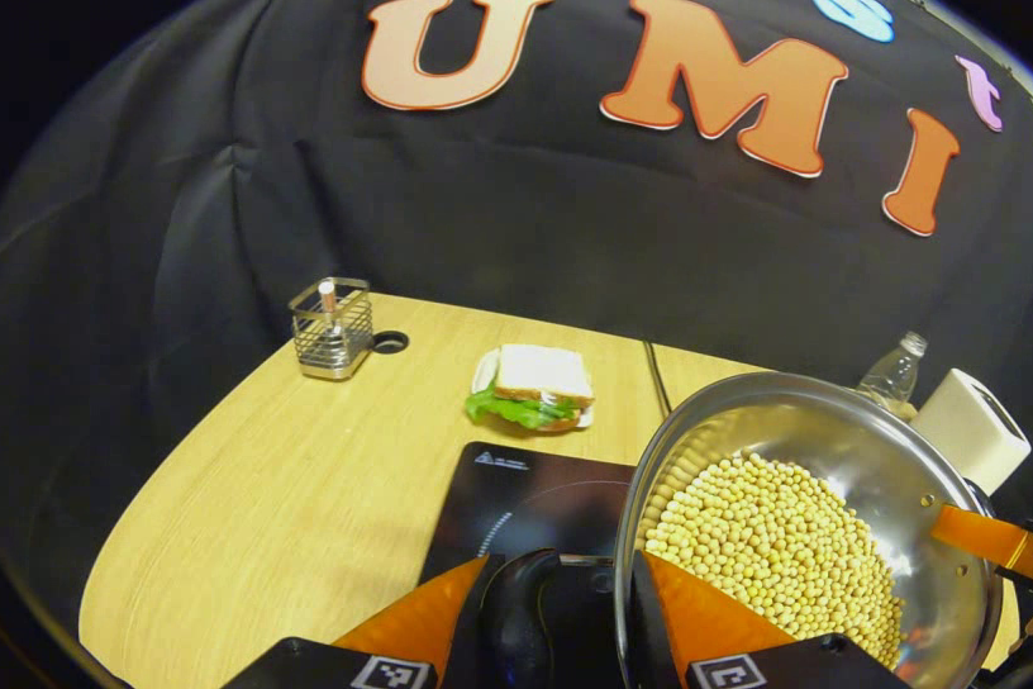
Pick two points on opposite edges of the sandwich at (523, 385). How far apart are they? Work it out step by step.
Actual size: about 14.3 cm
Edges: (475, 378), (592, 396)
Apparent size = sqrt((592 - 475)^2 + (396 - 378)^2) = 118 px
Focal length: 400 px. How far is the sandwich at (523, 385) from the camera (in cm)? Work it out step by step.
Depth = focal length * actual size / apparent size = 400 * 14.3 / 118 = 48.5 cm
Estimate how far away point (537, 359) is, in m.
0.51
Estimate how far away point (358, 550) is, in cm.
26.3
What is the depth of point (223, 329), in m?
0.55
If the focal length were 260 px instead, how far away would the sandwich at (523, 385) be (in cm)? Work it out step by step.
Depth = focal length * actual size / apparent size = 260 * 14.3 / 118 = 31.5 cm
